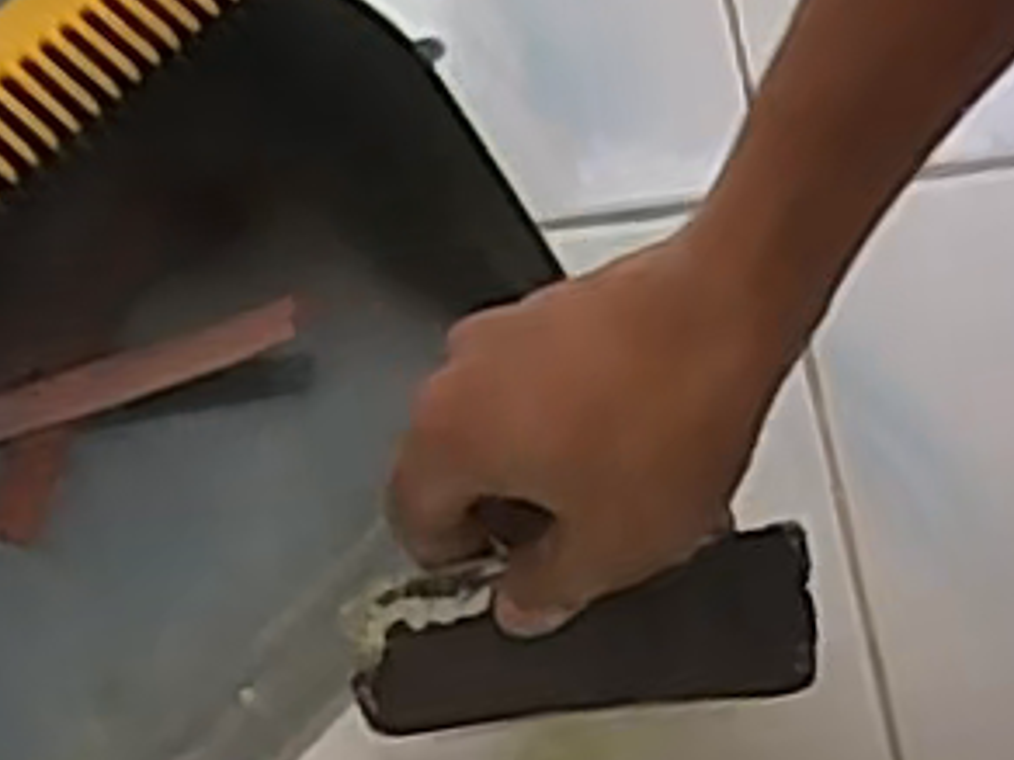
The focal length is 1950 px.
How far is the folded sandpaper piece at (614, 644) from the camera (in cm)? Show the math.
Opposite edges: (362, 662), (817, 614)
Physical size: about 13.1 cm
Apparent size = sqrt((817 - 362)^2 + (662 - 614)^2) = 458 px
Distance from the camera = focal length * physical size / apparent size = 1950 * 13.1 / 458 = 55.8 cm
